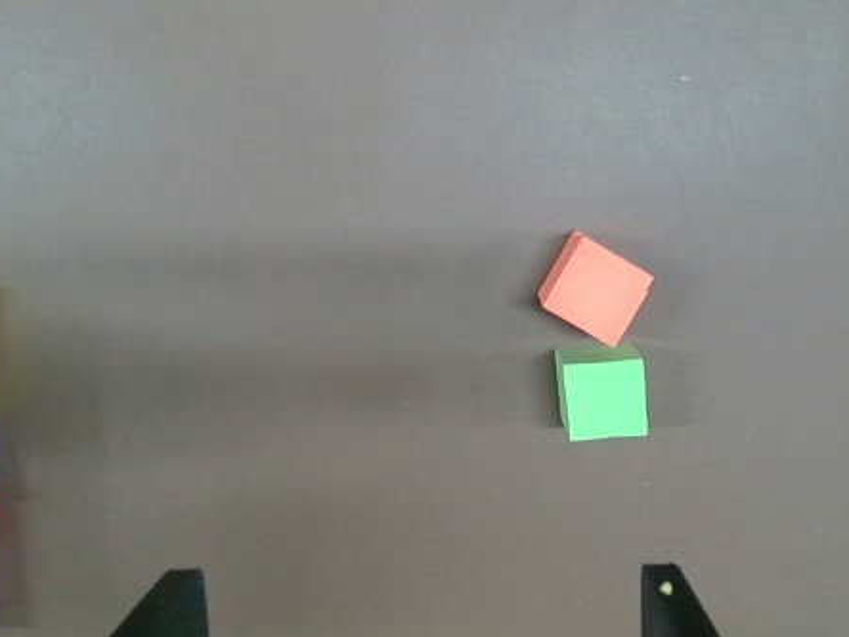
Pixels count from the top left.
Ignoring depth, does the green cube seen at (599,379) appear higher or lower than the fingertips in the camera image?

higher

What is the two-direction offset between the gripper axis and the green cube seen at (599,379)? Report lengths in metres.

0.105 metres to the right and 0.037 metres down

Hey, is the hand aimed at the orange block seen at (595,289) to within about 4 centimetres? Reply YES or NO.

NO

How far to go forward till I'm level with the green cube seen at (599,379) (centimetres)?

about 37.4 centimetres

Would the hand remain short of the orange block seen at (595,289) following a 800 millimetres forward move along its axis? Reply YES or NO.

NO

